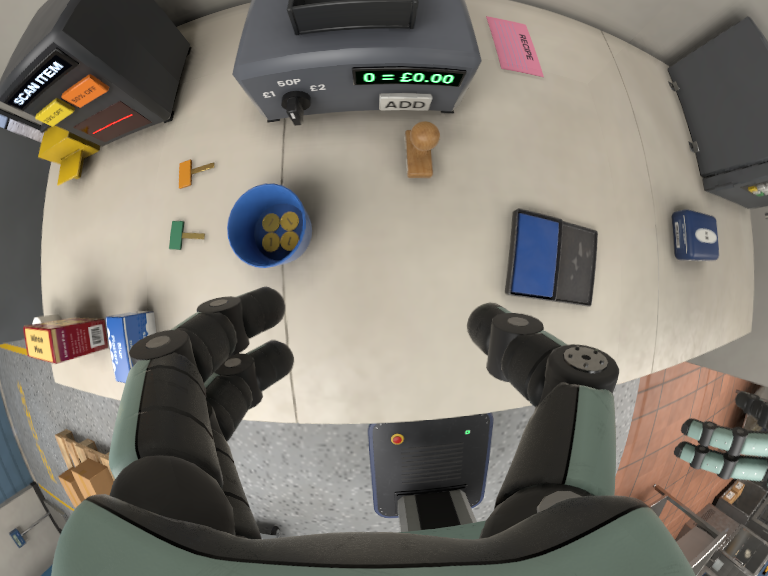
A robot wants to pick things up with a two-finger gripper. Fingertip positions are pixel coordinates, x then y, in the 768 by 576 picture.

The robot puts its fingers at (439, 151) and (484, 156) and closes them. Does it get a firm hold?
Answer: No

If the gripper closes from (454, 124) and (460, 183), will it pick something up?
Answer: No

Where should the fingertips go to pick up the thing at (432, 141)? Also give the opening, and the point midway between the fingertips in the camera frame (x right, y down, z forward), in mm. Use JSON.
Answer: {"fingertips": [[400, 135], [444, 151]], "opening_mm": 52, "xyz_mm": [42, -160, 304]}

